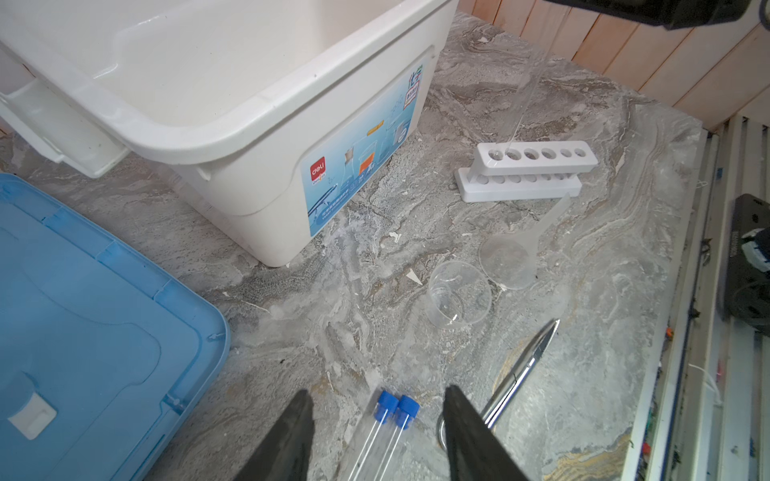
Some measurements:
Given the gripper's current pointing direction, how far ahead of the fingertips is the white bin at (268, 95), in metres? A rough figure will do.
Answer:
0.08m
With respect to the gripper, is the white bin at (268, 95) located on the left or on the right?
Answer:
left
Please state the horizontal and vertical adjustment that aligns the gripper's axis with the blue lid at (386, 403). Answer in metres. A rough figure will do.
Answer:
0.01m right, then 0.11m down
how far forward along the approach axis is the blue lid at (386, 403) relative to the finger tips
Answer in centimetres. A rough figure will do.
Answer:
8cm
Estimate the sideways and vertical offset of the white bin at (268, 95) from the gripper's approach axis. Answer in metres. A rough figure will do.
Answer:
0.05m left, then 0.09m up
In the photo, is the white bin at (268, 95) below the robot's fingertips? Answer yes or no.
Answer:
no
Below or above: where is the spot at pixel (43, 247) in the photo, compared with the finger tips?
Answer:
above
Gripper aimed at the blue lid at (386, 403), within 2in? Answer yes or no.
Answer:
no
